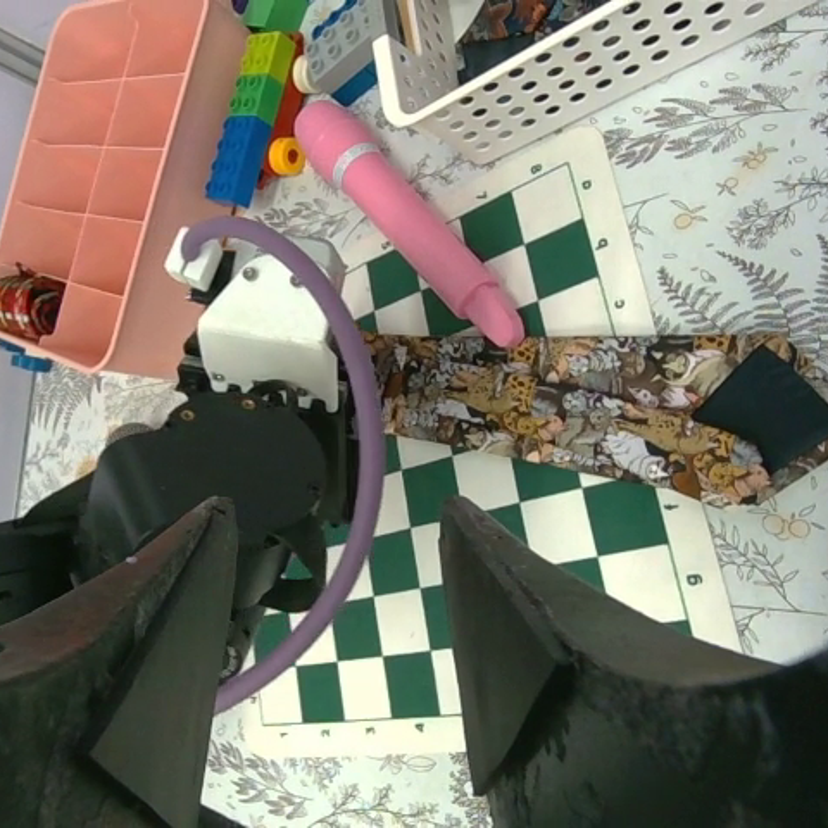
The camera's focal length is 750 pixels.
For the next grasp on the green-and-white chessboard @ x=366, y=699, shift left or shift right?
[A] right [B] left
[A]

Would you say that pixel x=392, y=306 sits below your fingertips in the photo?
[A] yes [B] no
[B]

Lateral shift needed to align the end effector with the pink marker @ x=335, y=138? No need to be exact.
Left 3 millimeters

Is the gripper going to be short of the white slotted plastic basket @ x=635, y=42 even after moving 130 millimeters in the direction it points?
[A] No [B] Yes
[B]

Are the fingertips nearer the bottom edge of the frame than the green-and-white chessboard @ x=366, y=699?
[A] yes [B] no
[B]

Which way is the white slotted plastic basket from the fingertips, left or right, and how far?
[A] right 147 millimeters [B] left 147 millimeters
[A]

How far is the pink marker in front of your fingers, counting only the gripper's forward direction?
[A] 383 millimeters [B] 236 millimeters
[A]

